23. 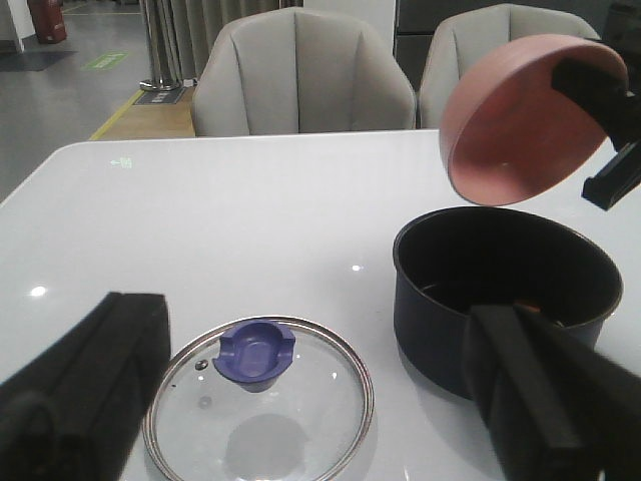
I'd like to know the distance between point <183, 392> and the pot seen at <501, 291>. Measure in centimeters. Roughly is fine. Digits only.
31

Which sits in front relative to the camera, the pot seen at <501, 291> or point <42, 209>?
pot seen at <501, 291>

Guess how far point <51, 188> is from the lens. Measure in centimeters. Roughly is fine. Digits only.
70

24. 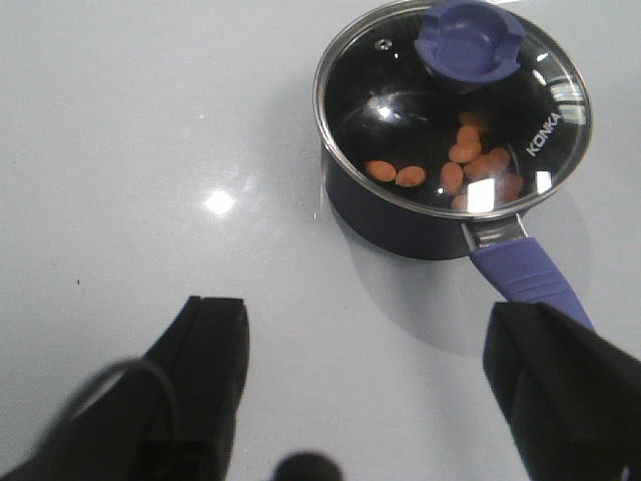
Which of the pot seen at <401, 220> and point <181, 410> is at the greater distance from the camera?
pot seen at <401, 220>

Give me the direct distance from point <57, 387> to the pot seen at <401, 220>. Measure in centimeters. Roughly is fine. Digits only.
24

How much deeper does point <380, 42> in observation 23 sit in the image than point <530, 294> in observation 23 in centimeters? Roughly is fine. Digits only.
65

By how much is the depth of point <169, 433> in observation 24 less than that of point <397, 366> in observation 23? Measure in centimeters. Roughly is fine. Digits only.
34

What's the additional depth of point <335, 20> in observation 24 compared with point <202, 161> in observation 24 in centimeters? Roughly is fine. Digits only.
7

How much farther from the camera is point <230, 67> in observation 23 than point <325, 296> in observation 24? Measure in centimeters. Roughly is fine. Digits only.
73

